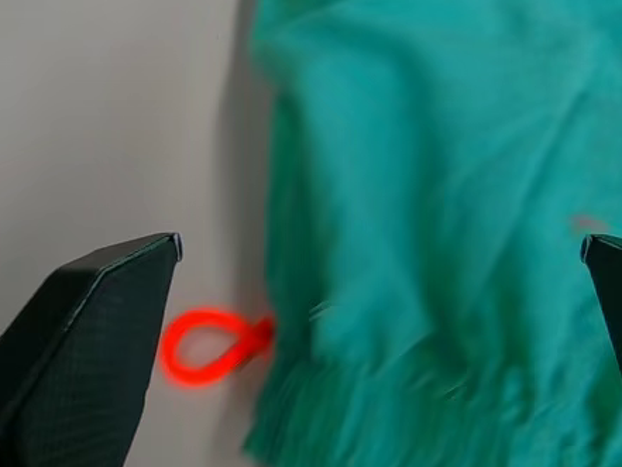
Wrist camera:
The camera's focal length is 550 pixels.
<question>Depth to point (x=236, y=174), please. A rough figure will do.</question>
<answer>19 centimeters from the camera.</answer>
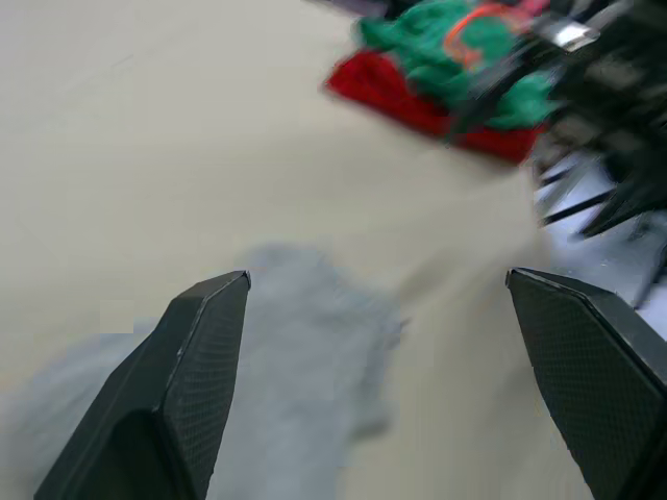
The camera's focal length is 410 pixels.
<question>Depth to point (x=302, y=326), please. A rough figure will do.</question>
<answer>21 centimeters from the camera.</answer>
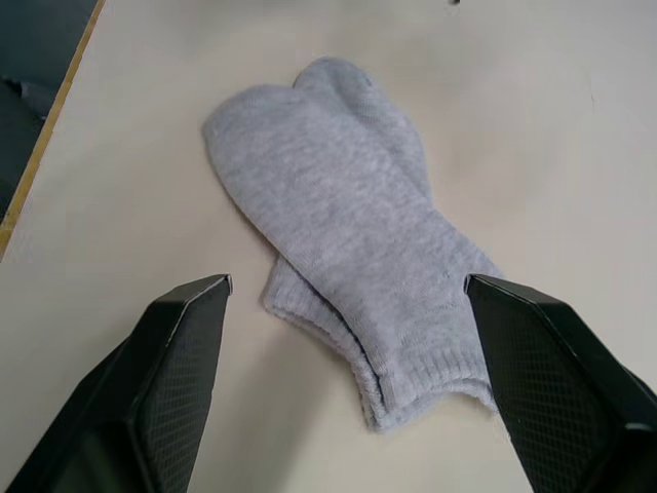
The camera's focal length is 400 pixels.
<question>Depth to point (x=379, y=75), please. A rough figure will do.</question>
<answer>24 centimeters from the camera.</answer>
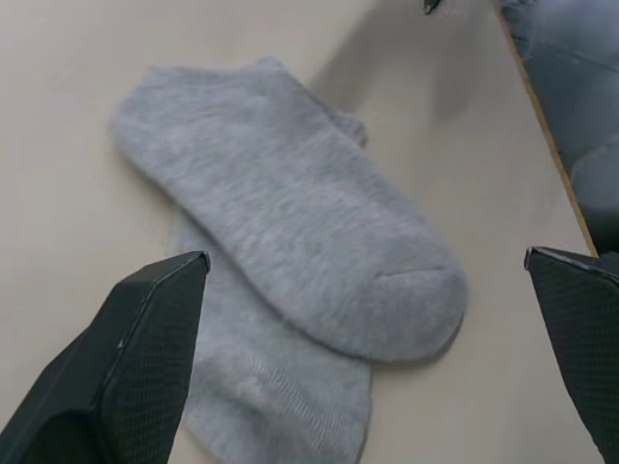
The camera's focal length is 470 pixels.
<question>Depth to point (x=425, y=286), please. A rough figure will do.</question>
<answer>18 centimeters from the camera.</answer>
